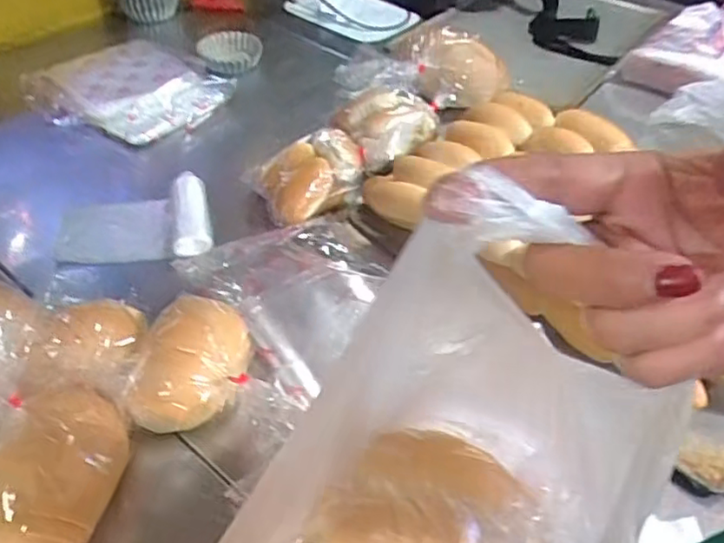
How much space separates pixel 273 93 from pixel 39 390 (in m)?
0.611

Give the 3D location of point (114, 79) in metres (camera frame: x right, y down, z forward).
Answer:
(-0.350, -0.271, 0.905)

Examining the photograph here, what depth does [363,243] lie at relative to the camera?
2.318ft

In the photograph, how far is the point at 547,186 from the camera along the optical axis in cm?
20.7

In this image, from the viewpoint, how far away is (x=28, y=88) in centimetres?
90.5

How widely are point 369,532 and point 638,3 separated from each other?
113.0 centimetres

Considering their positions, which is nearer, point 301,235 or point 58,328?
point 58,328

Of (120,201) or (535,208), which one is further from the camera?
(120,201)

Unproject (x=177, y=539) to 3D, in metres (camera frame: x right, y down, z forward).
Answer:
(-0.138, 0.201, 0.480)

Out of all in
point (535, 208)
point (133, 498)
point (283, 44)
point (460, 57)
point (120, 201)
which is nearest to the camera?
point (535, 208)

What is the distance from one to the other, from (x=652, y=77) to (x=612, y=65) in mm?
63

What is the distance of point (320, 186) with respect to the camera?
0.694 meters

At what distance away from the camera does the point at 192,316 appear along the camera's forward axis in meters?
0.544

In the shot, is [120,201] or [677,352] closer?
[677,352]

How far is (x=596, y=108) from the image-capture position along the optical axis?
3.233 ft

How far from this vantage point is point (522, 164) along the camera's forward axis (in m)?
0.207

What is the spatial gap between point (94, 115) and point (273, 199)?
0.332 m

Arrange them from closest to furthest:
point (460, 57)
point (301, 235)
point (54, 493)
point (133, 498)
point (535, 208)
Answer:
point (535, 208)
point (54, 493)
point (133, 498)
point (301, 235)
point (460, 57)

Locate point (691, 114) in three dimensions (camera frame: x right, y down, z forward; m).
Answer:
(0.440, -0.210, 0.856)

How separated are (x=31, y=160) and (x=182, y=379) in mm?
447

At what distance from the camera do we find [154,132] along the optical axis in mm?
833

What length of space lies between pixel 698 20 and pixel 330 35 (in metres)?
0.595

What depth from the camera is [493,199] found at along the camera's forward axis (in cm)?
20.1
